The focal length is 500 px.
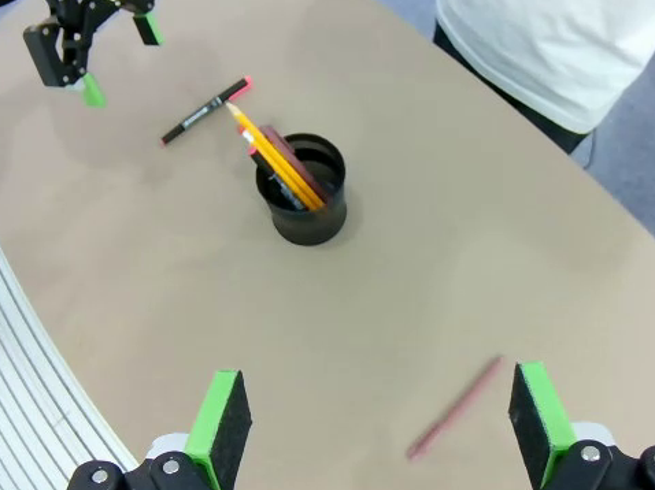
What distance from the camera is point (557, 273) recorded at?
1.667 feet

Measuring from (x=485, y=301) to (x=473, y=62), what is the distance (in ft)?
1.369

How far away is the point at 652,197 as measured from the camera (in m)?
1.497

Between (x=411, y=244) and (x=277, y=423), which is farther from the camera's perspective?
(x=411, y=244)

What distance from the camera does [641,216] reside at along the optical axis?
4.847ft

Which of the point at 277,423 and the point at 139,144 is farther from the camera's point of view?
the point at 139,144

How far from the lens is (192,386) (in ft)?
1.618

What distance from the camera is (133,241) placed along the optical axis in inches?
21.45

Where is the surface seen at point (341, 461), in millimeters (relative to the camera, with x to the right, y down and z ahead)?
(11, 216, 463)

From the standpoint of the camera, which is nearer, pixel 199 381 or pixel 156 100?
pixel 199 381

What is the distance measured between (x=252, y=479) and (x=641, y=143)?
5.828 feet

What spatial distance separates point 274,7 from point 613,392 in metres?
0.653

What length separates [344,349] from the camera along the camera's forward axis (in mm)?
498

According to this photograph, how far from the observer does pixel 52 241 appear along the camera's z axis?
0.550 metres

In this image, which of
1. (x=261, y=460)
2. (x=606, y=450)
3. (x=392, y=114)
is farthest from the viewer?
(x=392, y=114)

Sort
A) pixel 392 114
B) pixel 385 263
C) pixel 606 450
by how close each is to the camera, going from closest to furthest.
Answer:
pixel 606 450 < pixel 385 263 < pixel 392 114

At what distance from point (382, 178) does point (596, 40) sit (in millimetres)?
335

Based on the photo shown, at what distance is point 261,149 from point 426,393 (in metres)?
0.288

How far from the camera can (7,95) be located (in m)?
0.626

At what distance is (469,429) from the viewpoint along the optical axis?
1.526 ft

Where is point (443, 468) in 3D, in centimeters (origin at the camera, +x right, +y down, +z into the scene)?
(11.2, 22.5, 45.5)

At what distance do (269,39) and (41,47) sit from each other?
1.136 ft

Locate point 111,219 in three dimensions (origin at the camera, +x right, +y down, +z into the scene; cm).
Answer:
(-25.7, -2.9, 55.4)
